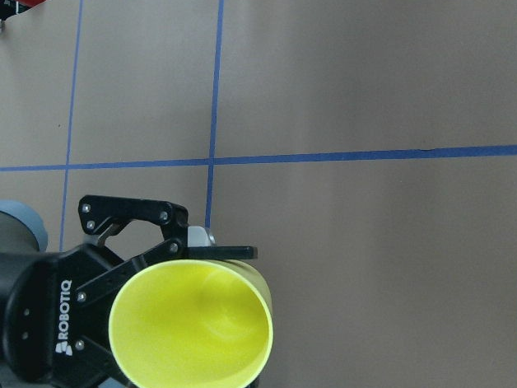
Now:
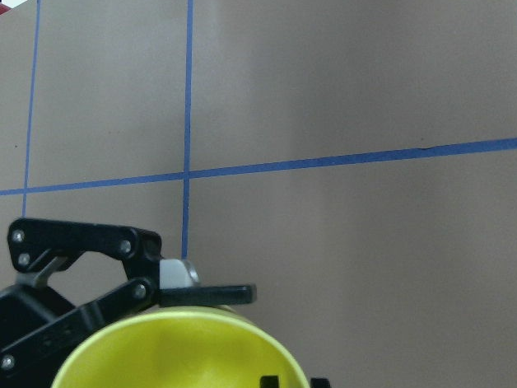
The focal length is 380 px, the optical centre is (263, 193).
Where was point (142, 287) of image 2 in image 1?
moved
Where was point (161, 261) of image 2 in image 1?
moved
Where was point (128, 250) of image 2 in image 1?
moved
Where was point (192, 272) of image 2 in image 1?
moved
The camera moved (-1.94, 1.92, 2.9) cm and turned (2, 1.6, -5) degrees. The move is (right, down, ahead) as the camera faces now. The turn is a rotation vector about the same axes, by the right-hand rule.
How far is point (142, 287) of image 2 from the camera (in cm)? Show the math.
Match in image 1: it moved, so can't triangulate
Depth by eye ≈ 17.7 cm
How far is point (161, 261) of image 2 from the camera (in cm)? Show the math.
Match in image 1: it moved, so can't triangulate
Depth by eye ≈ 19.2 cm
